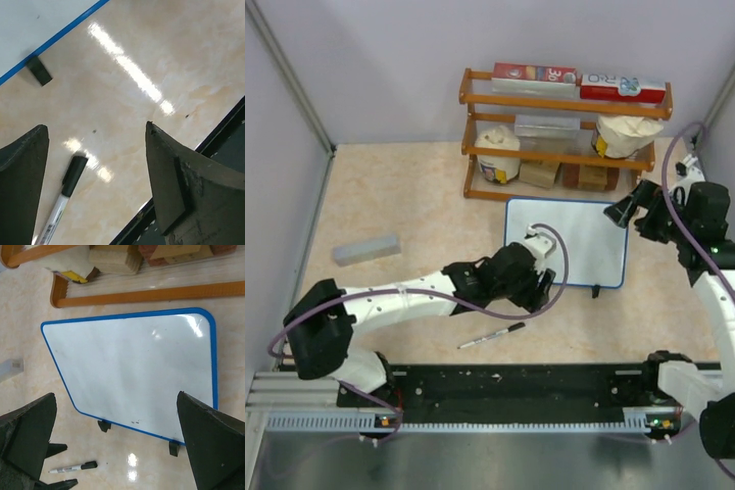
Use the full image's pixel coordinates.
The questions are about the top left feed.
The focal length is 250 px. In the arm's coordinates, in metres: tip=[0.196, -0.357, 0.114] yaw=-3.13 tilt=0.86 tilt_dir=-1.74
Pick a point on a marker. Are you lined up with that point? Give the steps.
Marker: at (60, 208)
Spot straight below the gripper: (75, 114)
Gap right in the picture: about -0.016 m
Gap up in the picture: about -0.097 m
Picture right, in the arm's axes = (cos(yaw), sin(yaw)) = (cos(-3.13), sin(-3.13)) = (-1.000, -0.012)
Picture up, in the arm's axes = (-sin(yaw), cos(yaw)) = (0.012, -1.000)
Move = gap right * picture right + gap up * picture up = -0.016 * (-1.000, -0.012) + (-0.097) * (0.012, -1.000) = (0.015, 0.097) m
Goal = tip + move = (0.196, -0.357) + (0.015, 0.097) = (0.211, -0.260) m
Distance to move = sqrt(0.015^2 + 0.097^2) = 0.098 m
Lined up (within 0.02 m)? 0.098 >= 0.02, so no
